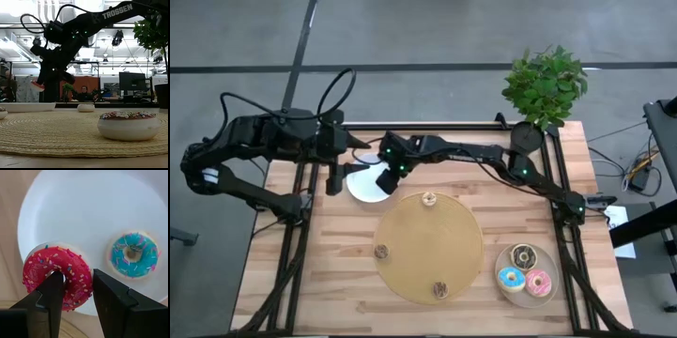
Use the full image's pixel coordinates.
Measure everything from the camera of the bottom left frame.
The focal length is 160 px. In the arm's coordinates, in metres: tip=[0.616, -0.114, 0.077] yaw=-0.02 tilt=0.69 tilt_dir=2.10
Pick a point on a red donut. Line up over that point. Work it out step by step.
Red donut: at (77, 277)
Where the gripper would land: (80, 277)
Error right in the image ~ 0.003 m
Error up in the image ~ 0.000 m
Image right, in the arm's axes = (cos(yaw), sin(yaw)) = (cos(-0.02), sin(-0.02)) = (1.000, -0.020)
Image up, in the arm's axes = (-sin(yaw), cos(yaw)) = (0.020, 1.000)
Move = error right * image right + error up * image up = 0.003 * (1.000, -0.020) + 0.000 * (0.020, 1.000) = (0.003, 0.000) m
Target = tip + move = (0.616, -0.114) + (0.003, 0.000) = (0.619, -0.114) m
Distance to move = sqrt(0.003**2 + 0.000**2) = 0.003 m
Already lined up (within 0.02 m)? 0.003 < 0.02, so yes
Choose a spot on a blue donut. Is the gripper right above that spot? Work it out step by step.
Blue donut: at (134, 255)
Where the gripper would land: (80, 277)
Error right in the image ~ 0.037 m
Error up in the image ~ 0.023 m
Image right, in the arm's axes = (cos(yaw), sin(yaw)) = (cos(-0.02), sin(-0.02)) = (1.000, -0.020)
Image up, in the arm's axes = (-sin(yaw), cos(yaw)) = (0.020, 1.000)
Move = error right * image right + error up * image up = 0.037 * (1.000, -0.020) + 0.023 * (0.020, 1.000) = (0.037, 0.022) m
Target = tip + move = (0.616, -0.114) + (0.037, 0.022) = (0.653, -0.092) m
Distance to move = sqrt(0.037**2 + 0.022**2) = 0.043 m
Lined up (within 0.02 m)? 0.043 >= 0.02, so no
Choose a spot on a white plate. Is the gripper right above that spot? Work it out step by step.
White plate: at (71, 207)
Where the gripper would land: (80, 277)
Error right in the image ~ -0.032 m
Error up in the image ~ 0.090 m
Image right, in the arm's axes = (cos(yaw), sin(yaw)) = (cos(-0.02), sin(-0.02)) = (1.000, -0.020)
Image up, in the arm's axes = (-sin(yaw), cos(yaw)) = (0.020, 1.000)
Move = error right * image right + error up * image up = -0.032 * (1.000, -0.020) + 0.090 * (0.020, 1.000) = (-0.030, 0.091) m
Target = tip + move = (0.616, -0.114) + (-0.030, 0.091) = (0.586, -0.023) m
Distance to move = sqrt((-0.030)**2 + 0.091**2) = 0.096 m
Lined up (within 0.02 m)? 0.096 >= 0.02, so no
